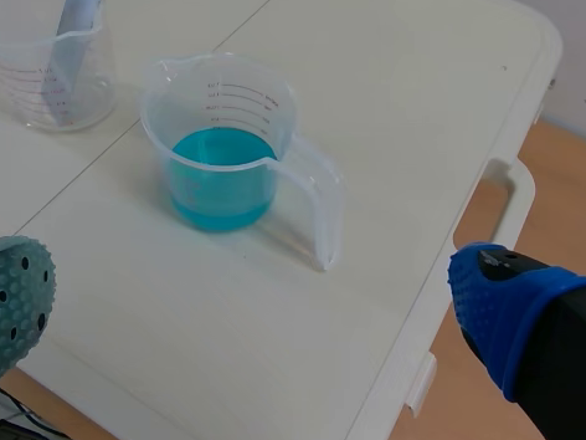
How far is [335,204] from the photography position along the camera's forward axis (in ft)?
1.153

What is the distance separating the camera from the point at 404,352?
31.6 centimetres

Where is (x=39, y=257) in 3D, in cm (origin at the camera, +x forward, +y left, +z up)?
(10.4, 5.4, -0.8)

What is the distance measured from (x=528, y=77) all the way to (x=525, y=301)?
0.458 m

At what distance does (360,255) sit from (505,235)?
136 mm

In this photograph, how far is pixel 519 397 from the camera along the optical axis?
9.2cm

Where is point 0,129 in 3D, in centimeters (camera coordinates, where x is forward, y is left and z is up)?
(37.4, 22.4, 6.9)

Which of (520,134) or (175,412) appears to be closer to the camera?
(175,412)

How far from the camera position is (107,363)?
0.951 ft

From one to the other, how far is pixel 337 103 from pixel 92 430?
313 mm

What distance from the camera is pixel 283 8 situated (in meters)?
0.490

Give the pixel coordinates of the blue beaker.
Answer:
[221, 157]

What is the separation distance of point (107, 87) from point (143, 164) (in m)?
0.071

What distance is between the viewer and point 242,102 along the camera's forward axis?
12.94 inches

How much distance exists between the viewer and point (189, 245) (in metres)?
0.340

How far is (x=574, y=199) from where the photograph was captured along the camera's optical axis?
0.689 m

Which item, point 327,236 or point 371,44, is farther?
point 371,44

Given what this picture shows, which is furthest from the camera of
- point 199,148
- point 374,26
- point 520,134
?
point 374,26
